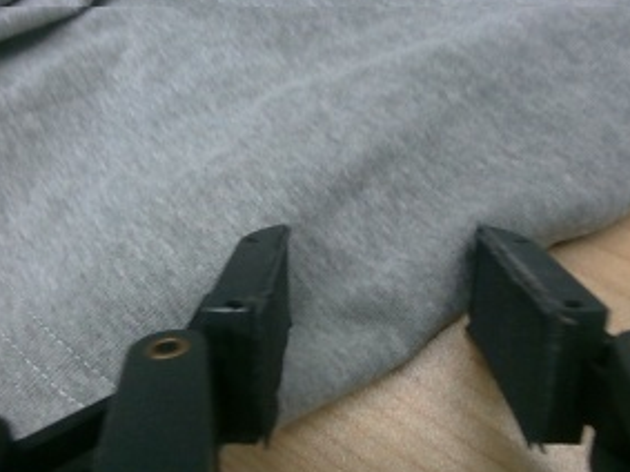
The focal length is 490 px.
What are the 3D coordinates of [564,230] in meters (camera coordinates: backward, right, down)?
(-0.093, 0.050, -0.001)

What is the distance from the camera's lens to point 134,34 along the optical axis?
152 millimetres

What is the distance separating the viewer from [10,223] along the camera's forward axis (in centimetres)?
11.5

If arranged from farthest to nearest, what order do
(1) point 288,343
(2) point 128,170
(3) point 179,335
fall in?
(2) point 128,170 → (1) point 288,343 → (3) point 179,335

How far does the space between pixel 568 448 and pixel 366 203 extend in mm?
64

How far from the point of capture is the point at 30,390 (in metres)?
0.095

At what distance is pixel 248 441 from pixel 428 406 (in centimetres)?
4.6

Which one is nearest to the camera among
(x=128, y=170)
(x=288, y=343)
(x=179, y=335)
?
(x=179, y=335)

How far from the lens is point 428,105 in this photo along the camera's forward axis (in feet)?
0.330

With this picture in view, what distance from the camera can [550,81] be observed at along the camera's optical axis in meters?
0.098

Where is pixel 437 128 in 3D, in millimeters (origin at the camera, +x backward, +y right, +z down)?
(-99, 26, -22)

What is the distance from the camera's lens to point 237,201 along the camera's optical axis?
0.331ft

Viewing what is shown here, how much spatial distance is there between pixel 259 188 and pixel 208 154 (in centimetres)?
1.8

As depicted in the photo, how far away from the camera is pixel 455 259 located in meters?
0.092

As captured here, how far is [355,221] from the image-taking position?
97 millimetres

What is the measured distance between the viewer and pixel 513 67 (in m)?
0.100

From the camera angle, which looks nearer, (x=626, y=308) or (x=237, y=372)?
(x=237, y=372)

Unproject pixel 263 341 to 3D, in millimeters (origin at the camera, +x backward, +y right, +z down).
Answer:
(-71, -7, 15)

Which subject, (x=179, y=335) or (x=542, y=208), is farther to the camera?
(x=542, y=208)

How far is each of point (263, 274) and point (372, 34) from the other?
0.277 ft

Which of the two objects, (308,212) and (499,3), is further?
(499,3)

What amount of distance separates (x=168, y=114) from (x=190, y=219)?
0.041 m
